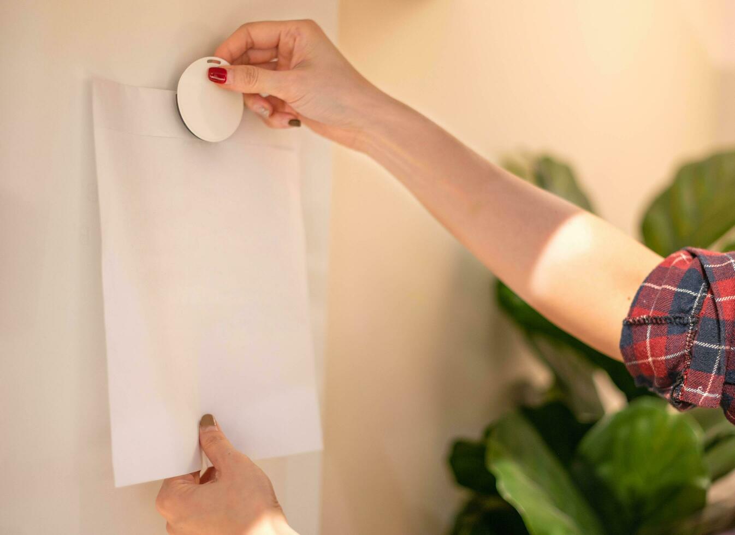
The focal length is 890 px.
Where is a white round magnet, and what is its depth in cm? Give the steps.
Position in the image: (207, 102)
Endpoints: (191, 63), (223, 139)
Apparent span = sqrt((223 - 191)^2 + (139 - 63)^2) = 82 px
Physical span ≈ 5.9 cm
Distance from the camera = focal length * physical span / apparent span = 890 * 5.9 / 82 = 64.0 cm
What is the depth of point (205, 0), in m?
0.655
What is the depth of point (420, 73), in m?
0.854
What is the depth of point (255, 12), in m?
0.691
